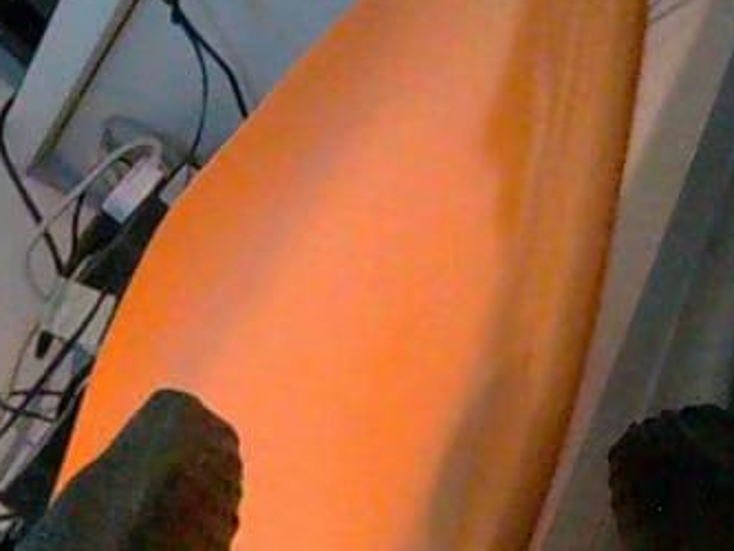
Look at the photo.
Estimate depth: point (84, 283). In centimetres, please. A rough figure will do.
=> 65
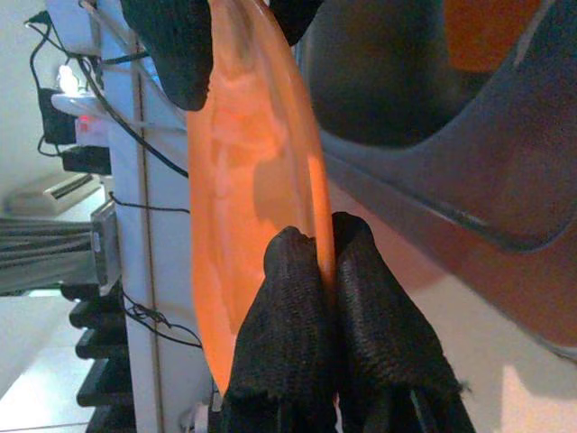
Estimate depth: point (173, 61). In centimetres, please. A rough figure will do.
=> 11
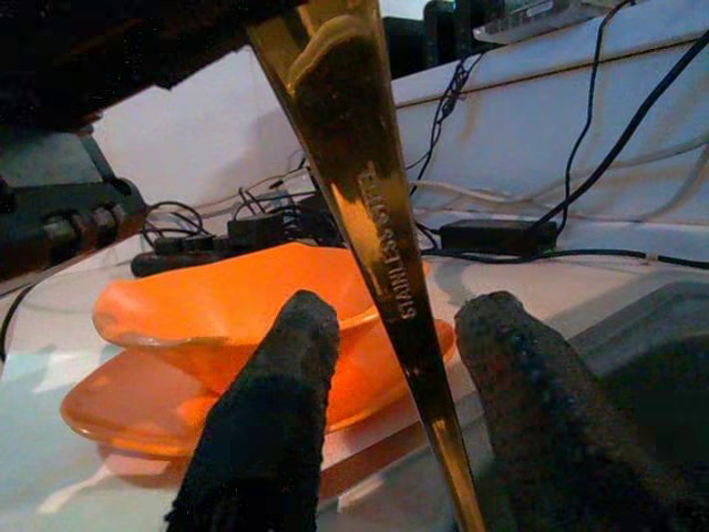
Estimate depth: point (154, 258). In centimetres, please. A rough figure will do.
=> 61
